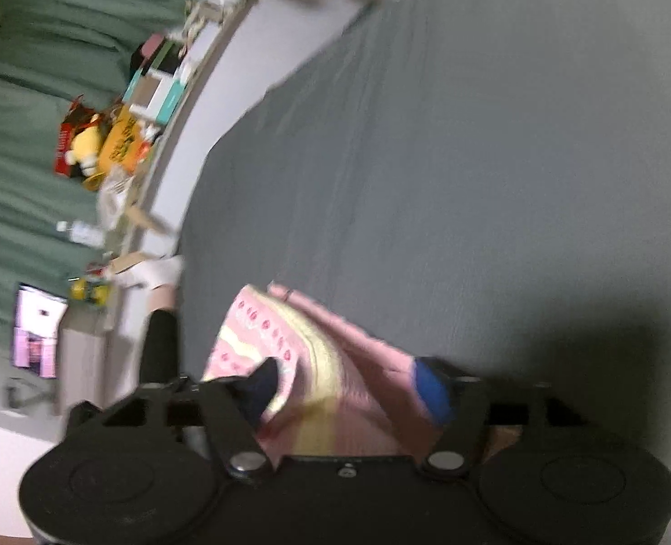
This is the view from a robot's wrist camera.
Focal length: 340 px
The point at 374,354 or the point at 489,156: which one is farther away from the camera?
Answer:
It would be the point at 374,354.
The point at 103,380 or the point at 491,17: which one is farther away from the camera?
Answer:
It would be the point at 103,380.
The point at 361,41 or the point at 116,323: which one is farther away from the camera?
Answer:
It would be the point at 116,323.
the depth at the point at 171,89?
Answer:
The point at 171,89 sits about 86.3 centimeters away.
What is the true 3D distance from the point at 489,156 to the point at 374,354?
Answer:
Around 13.5 centimeters.
Report the point-to-point distance between the point at 171,89 and the point at 361,41.
Answer:
~82.4 centimeters
What's the length of the vector from the point at 116,323 to the point at 103,380?
Answer:
Around 16.5 centimeters.
